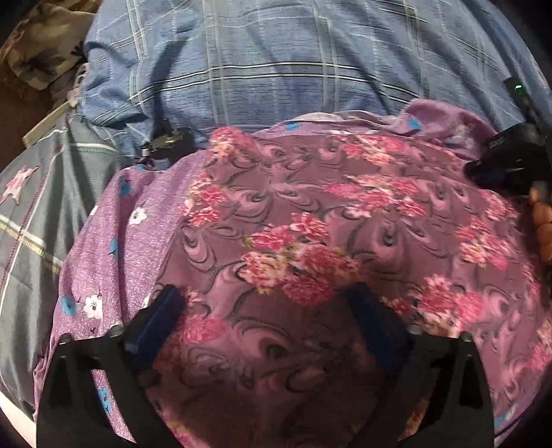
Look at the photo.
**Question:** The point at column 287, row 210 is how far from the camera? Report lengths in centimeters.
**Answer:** In camera coordinates, the point at column 287, row 210 has a depth of 14.1 cm.

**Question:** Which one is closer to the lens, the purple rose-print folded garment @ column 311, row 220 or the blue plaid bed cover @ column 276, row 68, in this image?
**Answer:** When the purple rose-print folded garment @ column 311, row 220 and the blue plaid bed cover @ column 276, row 68 are compared by distance to the camera, the closer is the purple rose-print folded garment.

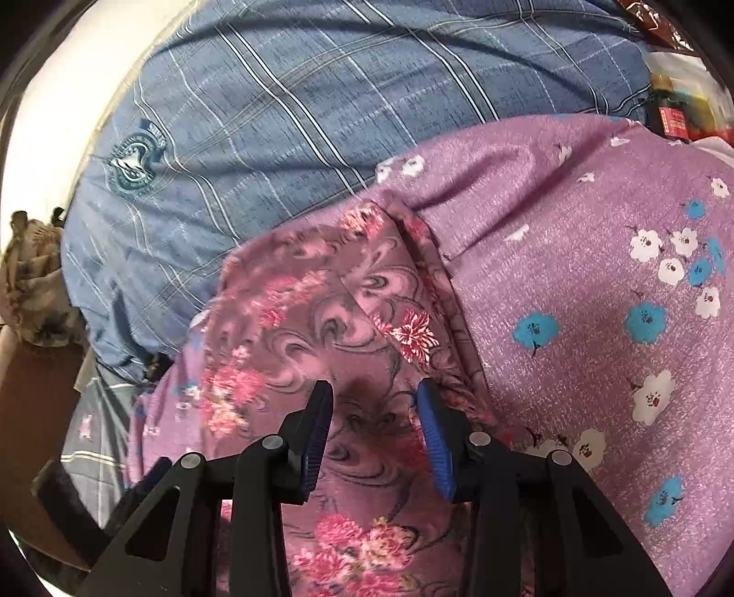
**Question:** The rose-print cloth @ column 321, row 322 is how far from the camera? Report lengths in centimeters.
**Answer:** In camera coordinates, the rose-print cloth @ column 321, row 322 has a depth of 15.7 cm.

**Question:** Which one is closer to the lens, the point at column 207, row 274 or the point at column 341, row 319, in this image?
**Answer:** When the point at column 207, row 274 and the point at column 341, row 319 are compared by distance to the camera, the closer is the point at column 341, row 319.

